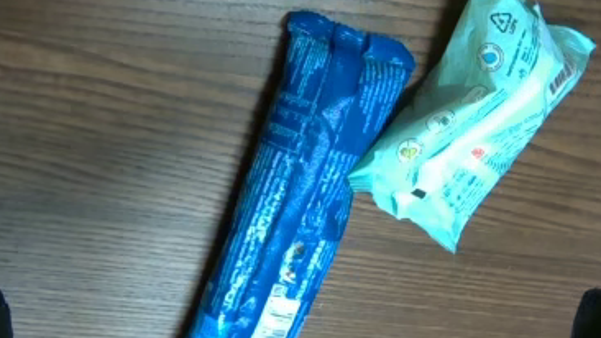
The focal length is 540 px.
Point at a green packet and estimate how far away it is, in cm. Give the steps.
Position in the image: (504, 74)
Endpoints: (408, 216), (538, 7)
Apparent span = √((538 − 408)² + (216 − 7)²) = 246 px
True span ≈ 11.3 cm
Depth = focal length × true span / apparent span = 540 × 11.3 / 246 = 24.8 cm
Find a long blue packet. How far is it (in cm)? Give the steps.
Position in the image: (348, 64)
Endpoints: (241, 197), (342, 232)
Apparent span = √((342 − 241)² + (232 − 197)²) = 107 px
True span ≈ 5.1 cm
Depth = focal length × true span / apparent span = 540 × 5.1 / 107 = 25.7 cm
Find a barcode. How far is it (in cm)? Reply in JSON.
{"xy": [564, 77], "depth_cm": 24.9}
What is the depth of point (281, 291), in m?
0.259
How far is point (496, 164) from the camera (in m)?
0.259
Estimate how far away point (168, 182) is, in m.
0.256
